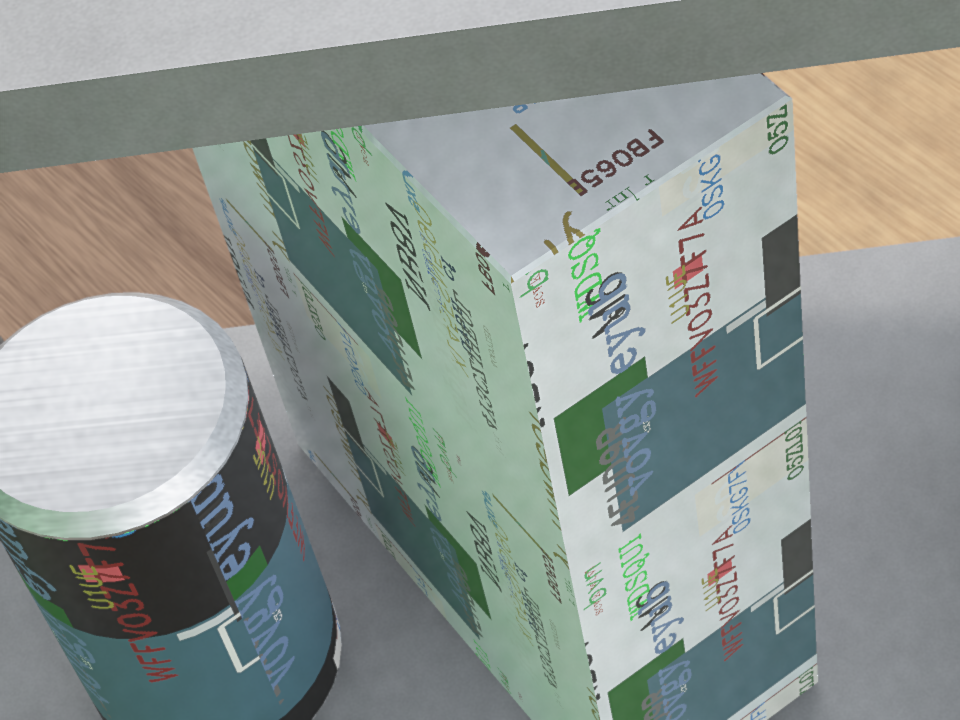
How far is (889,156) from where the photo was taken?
2.30 metres

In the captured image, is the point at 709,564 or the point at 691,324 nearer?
the point at 691,324

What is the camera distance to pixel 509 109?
424mm

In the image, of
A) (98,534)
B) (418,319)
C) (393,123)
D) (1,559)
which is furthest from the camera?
(1,559)

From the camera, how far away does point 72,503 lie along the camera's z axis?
1.660ft

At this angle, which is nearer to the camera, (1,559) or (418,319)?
(418,319)

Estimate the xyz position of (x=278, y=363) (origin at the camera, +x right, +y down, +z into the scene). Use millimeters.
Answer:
(-52, 1, 614)

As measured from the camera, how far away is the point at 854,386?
0.64 metres

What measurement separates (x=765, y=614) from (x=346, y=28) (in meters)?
0.26

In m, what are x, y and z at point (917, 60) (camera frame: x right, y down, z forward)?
(0.439, -0.300, 2.371)

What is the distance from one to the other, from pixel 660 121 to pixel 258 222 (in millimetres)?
149

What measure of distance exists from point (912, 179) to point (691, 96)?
190.6 cm

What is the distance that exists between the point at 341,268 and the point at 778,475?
0.339 ft

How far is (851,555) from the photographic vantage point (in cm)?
61.3

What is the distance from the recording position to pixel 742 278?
44.6cm

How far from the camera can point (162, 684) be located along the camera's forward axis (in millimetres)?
558

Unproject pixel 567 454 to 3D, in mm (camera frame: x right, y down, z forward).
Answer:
(17, 18, 449)

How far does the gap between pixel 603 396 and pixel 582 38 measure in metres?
0.12

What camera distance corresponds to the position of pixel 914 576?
60.7 centimetres

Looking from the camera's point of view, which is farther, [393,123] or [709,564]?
[709,564]

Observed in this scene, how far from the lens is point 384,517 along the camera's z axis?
61.0 centimetres

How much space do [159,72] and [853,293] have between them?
1.189ft

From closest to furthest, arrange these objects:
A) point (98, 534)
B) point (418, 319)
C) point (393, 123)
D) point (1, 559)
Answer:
1. point (393, 123)
2. point (418, 319)
3. point (98, 534)
4. point (1, 559)
